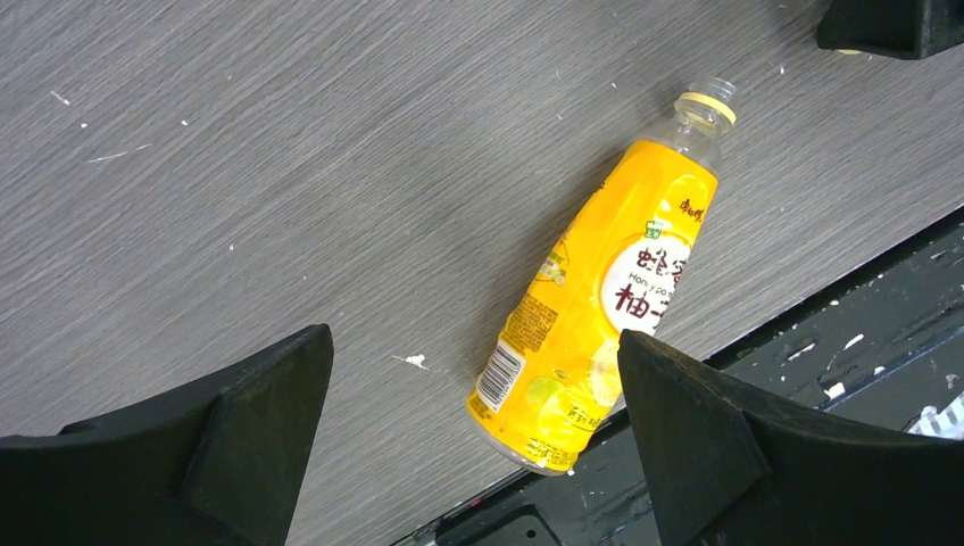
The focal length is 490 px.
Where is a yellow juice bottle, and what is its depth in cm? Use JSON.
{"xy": [603, 307], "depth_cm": 24.1}
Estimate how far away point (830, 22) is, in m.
0.251
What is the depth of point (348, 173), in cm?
27.9
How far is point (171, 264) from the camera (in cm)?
28.8
